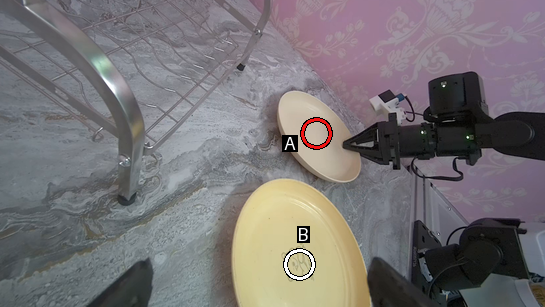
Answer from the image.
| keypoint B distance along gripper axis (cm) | 12.6 |
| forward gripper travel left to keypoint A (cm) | 35.4 |
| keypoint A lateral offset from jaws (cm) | right by 12.1 |
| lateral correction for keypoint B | right |
